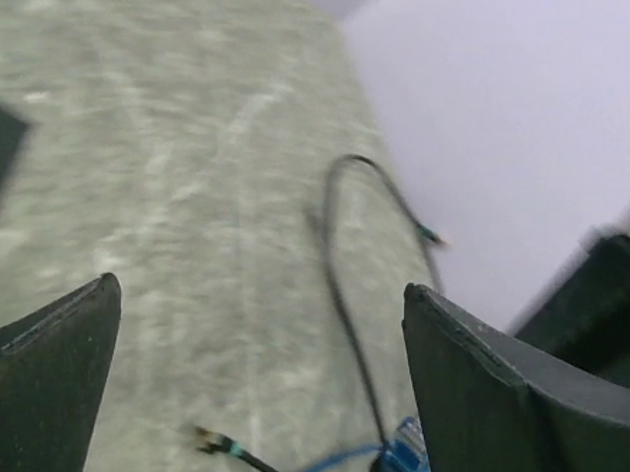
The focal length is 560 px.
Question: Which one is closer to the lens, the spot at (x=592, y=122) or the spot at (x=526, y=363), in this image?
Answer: The spot at (x=526, y=363).

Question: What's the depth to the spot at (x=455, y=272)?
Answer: 864 millimetres.

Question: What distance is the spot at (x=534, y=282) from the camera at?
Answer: 802 millimetres.

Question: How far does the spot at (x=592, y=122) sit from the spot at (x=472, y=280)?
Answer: 272 millimetres.

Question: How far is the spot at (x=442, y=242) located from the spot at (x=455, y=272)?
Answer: 50 millimetres.

